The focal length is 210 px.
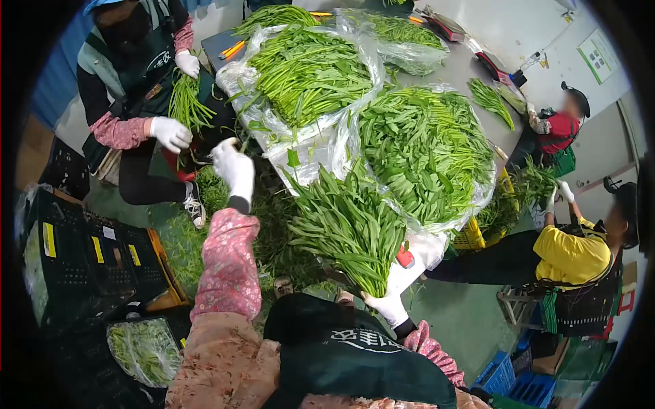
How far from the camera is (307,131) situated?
1.788ft

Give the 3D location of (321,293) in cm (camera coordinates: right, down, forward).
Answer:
(-7.3, 52.9, 117.6)

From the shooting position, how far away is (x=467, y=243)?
979 millimetres

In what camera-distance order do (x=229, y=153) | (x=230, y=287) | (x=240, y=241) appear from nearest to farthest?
(x=230, y=287)
(x=240, y=241)
(x=229, y=153)

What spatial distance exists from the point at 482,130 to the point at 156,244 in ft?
5.924

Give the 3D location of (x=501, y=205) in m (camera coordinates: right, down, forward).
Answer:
(0.990, 0.006, 0.950)

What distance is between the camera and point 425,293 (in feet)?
4.311

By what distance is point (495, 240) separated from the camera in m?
0.924

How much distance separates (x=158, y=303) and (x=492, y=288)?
257.9 cm

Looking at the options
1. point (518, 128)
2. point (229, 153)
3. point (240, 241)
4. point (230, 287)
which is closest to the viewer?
point (230, 287)

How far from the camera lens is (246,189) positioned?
375 mm

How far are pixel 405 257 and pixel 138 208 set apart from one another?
1480 millimetres

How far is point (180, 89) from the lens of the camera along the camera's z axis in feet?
1.680

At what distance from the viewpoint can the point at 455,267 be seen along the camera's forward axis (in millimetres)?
1030

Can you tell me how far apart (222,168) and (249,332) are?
325mm

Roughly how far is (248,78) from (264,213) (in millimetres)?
645

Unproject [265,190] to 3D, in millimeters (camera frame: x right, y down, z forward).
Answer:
(-346, -71, 1027)

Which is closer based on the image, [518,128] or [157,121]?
[157,121]

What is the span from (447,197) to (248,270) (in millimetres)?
540

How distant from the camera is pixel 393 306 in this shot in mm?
408

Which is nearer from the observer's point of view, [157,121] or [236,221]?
[236,221]

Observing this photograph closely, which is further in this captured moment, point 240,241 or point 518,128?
point 518,128

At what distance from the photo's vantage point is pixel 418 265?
528 mm
